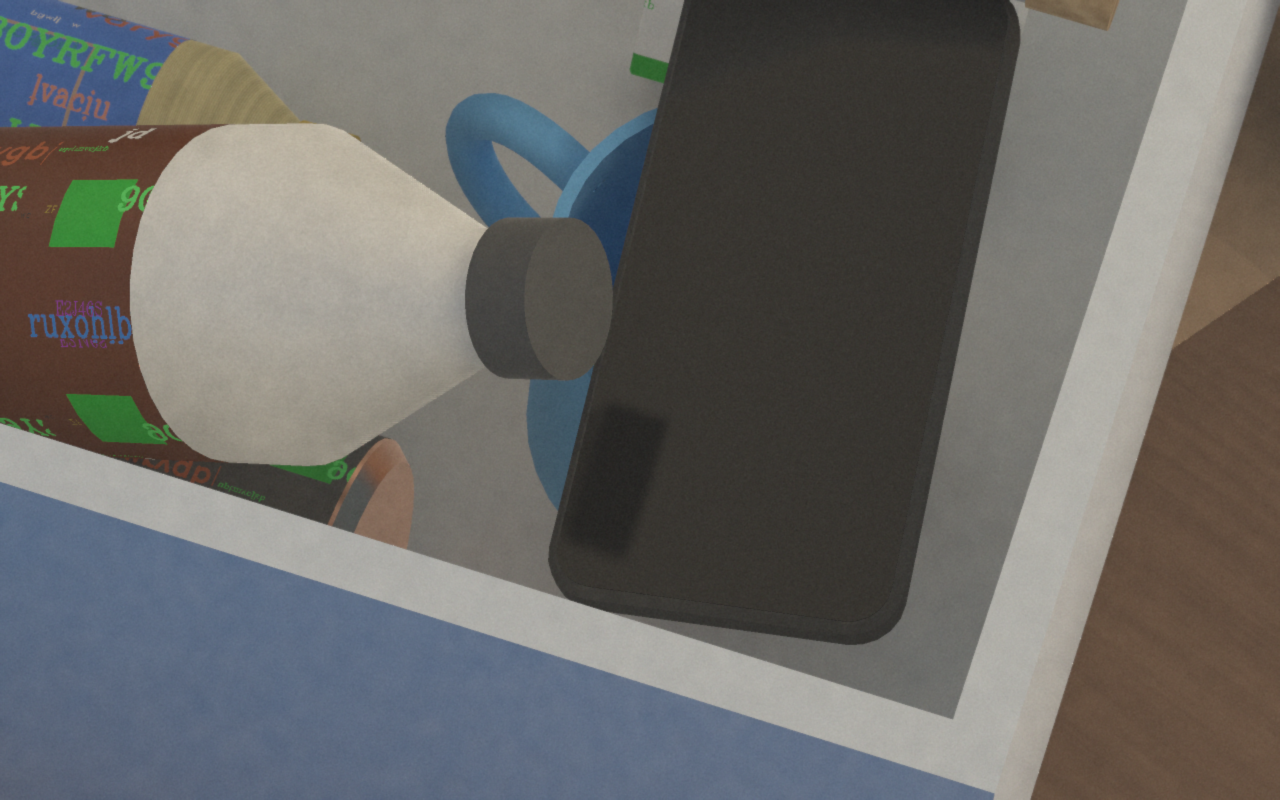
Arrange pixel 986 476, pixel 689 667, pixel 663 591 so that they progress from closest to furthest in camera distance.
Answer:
pixel 689 667 < pixel 663 591 < pixel 986 476

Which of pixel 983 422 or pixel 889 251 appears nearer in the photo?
pixel 889 251

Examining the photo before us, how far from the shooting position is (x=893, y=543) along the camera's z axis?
27.79 inches

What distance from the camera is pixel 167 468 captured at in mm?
806

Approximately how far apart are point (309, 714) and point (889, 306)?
0.137 meters

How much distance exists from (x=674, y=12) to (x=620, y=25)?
0.123ft

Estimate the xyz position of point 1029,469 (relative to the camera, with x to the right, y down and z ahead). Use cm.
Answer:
(9.1, 1.6, 88.5)

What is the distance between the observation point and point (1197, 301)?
908 mm

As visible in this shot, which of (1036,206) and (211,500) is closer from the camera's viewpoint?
(211,500)

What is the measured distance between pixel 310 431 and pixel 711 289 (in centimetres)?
8.5

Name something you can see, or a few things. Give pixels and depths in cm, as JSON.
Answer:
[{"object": "bottle", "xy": [263, 292], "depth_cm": 69.5}]

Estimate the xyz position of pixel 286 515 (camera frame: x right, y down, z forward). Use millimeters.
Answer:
(-60, 20, 643)

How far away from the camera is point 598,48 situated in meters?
0.938

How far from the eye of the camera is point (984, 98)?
29.34 inches

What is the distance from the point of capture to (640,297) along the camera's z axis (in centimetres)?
73.9

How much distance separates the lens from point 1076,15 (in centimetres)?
74.4

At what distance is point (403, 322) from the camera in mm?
694

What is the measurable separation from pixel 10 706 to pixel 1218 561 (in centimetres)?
28.9
